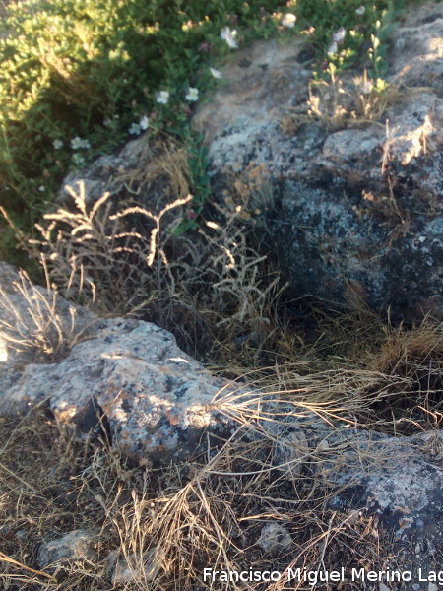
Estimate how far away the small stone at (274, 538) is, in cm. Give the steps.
Edge pixels: (256, 541), (292, 541)
Physical size ≈ 12.6 cm
Size in the image = 292 − 256 = 36 px
Focal length ≈ 560 px
Distance from the camera = focal length × physical size / size in the image = 560 × 12.6 / 36 = 196.0 cm
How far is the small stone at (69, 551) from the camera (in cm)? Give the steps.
Edge pixels: (38, 553), (94, 542)
Physical size ≈ 20.3 cm
Size in the image = √((94 − 38)² + (553 − 542)²) = 57 px
Distance from the camera = focal length × physical size / size in the image = 560 × 20.3 / 57 = 199.4 cm
